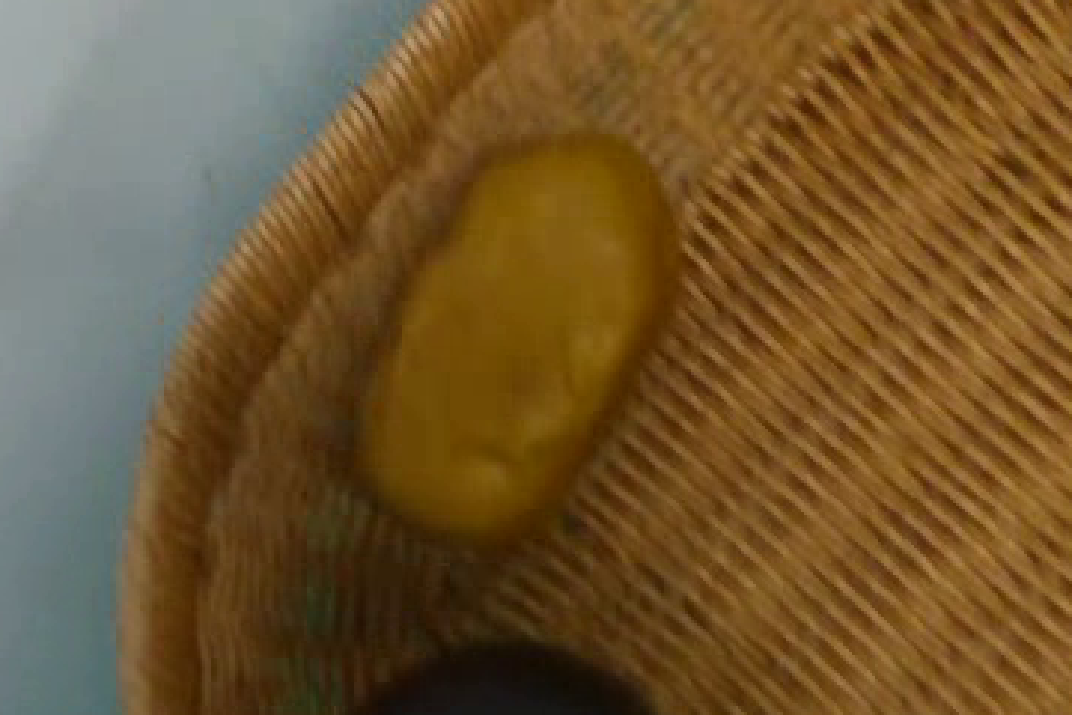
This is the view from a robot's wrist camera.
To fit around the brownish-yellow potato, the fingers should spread 0.048 metres.
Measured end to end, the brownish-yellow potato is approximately 0.090 metres.
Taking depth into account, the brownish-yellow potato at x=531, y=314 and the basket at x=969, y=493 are 0.104 metres apart.
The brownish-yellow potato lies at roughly 0.369 metres from the camera.
